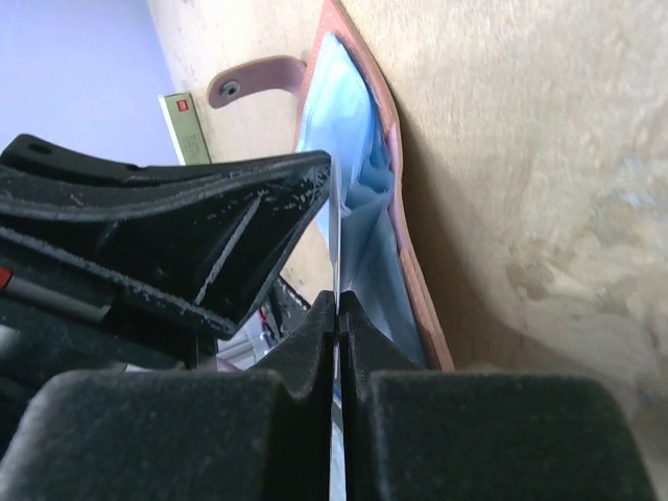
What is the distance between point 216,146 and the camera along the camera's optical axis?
475mm

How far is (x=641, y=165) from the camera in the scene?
0.246 feet

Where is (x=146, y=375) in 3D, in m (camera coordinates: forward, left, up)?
(0.035, 0.017, -0.010)

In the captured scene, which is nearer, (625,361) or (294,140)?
(625,361)

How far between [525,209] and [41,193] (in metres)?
0.143

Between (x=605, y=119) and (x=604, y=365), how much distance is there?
0.058m

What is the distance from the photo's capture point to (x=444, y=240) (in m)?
0.139

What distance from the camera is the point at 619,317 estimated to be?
90mm

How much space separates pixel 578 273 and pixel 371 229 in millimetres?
72

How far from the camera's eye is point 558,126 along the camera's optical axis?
0.087m

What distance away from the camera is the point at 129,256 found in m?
0.149

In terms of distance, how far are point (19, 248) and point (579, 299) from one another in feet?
0.522

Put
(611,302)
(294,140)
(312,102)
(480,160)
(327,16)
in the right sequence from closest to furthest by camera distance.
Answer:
(611,302)
(480,160)
(327,16)
(312,102)
(294,140)

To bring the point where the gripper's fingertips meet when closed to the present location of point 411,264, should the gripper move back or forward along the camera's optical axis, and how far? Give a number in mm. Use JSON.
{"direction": "back", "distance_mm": 21}

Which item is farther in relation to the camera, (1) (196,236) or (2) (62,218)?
(1) (196,236)

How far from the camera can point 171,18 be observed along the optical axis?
454mm

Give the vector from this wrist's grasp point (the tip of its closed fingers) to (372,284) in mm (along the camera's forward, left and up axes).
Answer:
(4, -13, 5)

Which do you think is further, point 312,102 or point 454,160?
point 312,102

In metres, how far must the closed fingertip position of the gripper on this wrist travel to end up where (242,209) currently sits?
0.051

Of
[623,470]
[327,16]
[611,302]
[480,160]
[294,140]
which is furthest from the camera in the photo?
[294,140]

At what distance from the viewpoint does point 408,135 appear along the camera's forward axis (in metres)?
0.136

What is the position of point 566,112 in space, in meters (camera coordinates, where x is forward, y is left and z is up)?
(0.085, -0.047, 0.030)

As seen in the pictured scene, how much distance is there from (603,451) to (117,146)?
74.8 cm

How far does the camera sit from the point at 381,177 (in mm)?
142

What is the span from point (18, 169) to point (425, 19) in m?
0.141

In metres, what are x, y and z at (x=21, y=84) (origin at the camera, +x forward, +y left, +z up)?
(0.576, 0.454, 0.245)

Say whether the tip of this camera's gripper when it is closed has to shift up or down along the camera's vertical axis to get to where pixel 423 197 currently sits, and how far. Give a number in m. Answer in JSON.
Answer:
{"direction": "up", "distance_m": 0.036}
